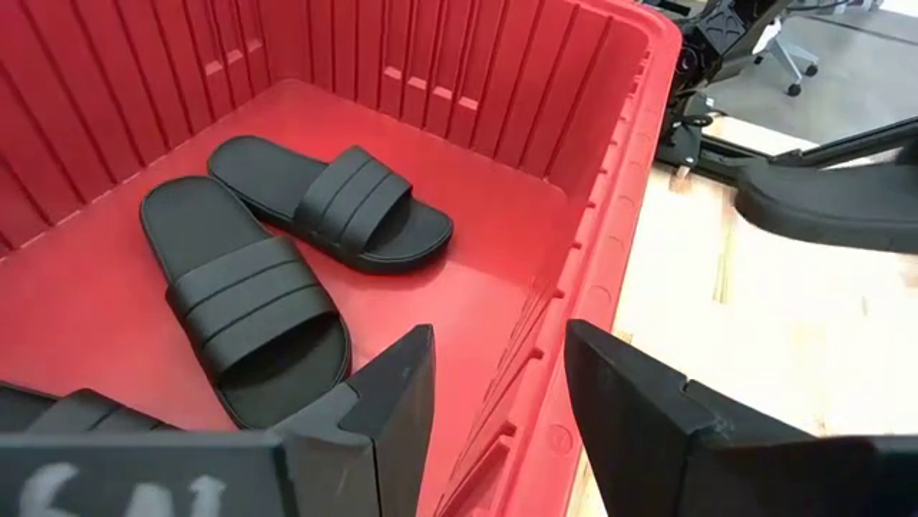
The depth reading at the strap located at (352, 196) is 40.2 centimetres.
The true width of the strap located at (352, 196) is 8.7 centimetres.
